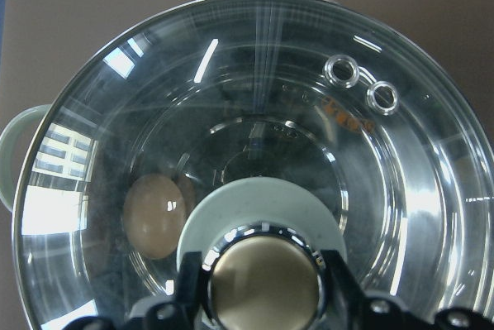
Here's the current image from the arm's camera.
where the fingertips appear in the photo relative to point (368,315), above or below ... Above.
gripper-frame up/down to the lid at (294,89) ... 7.8 cm up.
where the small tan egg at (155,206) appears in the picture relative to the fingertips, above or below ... Above.
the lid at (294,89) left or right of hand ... Right.
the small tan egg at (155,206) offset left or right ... 6.4 cm left.
